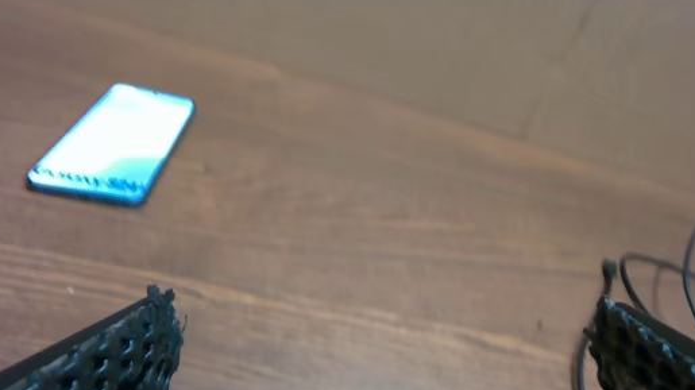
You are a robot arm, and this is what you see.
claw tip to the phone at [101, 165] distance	0.312 m
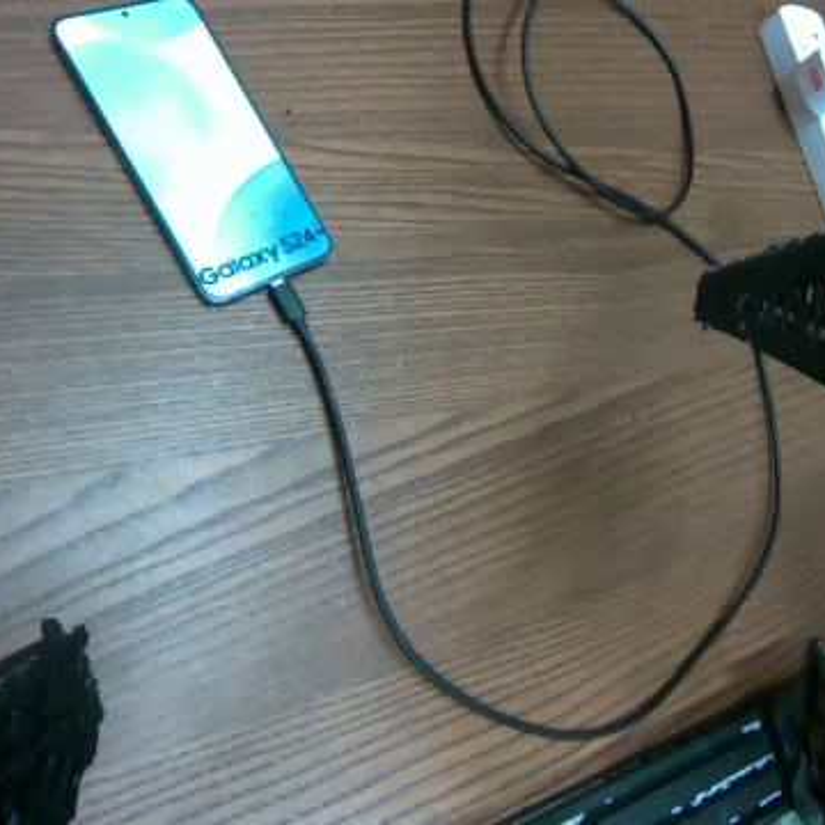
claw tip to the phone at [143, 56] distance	0.380 m
